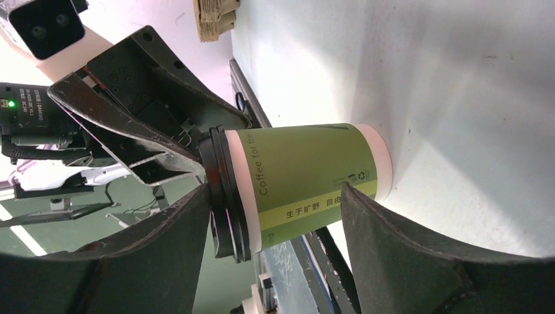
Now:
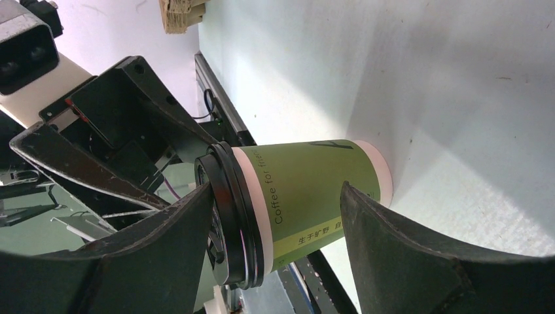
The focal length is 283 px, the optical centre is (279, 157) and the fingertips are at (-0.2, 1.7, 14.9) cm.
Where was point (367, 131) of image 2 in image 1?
[368, 120]
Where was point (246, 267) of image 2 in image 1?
[233, 240]
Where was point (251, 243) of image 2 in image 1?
[236, 219]
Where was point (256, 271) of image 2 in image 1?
[243, 244]
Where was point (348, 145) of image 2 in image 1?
[344, 126]
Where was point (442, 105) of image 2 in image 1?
[435, 91]
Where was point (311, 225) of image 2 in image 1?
[299, 200]
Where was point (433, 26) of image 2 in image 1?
[423, 9]
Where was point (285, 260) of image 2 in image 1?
[275, 234]
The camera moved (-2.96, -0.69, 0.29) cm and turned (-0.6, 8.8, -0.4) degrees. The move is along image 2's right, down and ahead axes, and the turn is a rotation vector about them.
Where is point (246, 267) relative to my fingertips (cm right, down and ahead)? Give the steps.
Same point in image 1: (233, 240)
Lens distortion: small
Corrected for the turn = (233, 240) rotated by (0.6, -8.8, 0.4) degrees = (186, 239)
Parallax in x = 186 - 246 = -60 px
Pixels from centre = 186 - 279 = -93 px
Depth = (focal length * move right - pixels from centre * move ahead) / parallax = (283 * (-2.96) - (-93) * 0.29) / (-60) = (-837.68 - (-26.97)) / (-60) = -810.71 / (-60) = 13.5 cm
Right of the camera = (x - centre x) * depth / focal length = (246 - 279) * 13.5 / 283 = -1.6 cm
Down from the camera = (y - centre y) * depth / focal length = (267 - 157) * 13.5 / 283 = 5.2 cm
From the fingertips = (right, down, depth) - fingertips = (-1.6, 5.2, 13.5) - (-0.2, 1.7, 14.9) = (-1.4, 3.5, -1.4) cm
Would the fingertips close on that exact spot? maybe
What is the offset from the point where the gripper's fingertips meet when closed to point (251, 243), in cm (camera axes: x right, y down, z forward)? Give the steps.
Same point in image 1: (236, 219)
Lens distortion: small
Corrected for the turn = (236, 219) rotated by (0.6, -8.8, 0.4) degrees = (190, 218)
Parallax in x = 190 - 251 = -61 px
Pixels from centre = 190 - 279 = -89 px
Depth = (focal length * move right - pixels from centre * move ahead) / parallax = (283 * (-2.96) - (-89) * 0.29) / (-61) = (-837.68 - (-25.81)) / (-61) = -811.87 / (-61) = 13.3 cm
Right of the camera = (x - centre x) * depth / focal length = (251 - 279) * 13.3 / 283 = -1.3 cm
Down from the camera = (y - centre y) * depth / focal length = (243 - 157) * 13.3 / 283 = 4.0 cm
From the fingertips = (right, down, depth) - fingertips = (-1.3, 4.0, 13.3) - (-0.2, 1.7, 14.9) = (-1.1, 2.3, -1.6) cm
Would the fingertips close on that exact spot? maybe
